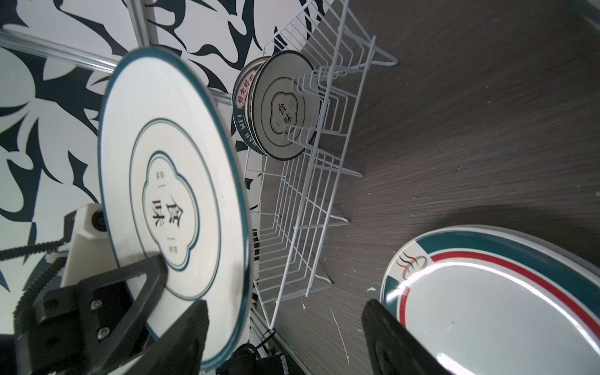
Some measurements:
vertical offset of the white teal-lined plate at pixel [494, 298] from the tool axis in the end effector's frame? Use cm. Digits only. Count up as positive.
-5.0
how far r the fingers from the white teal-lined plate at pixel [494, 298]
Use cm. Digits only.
16.7
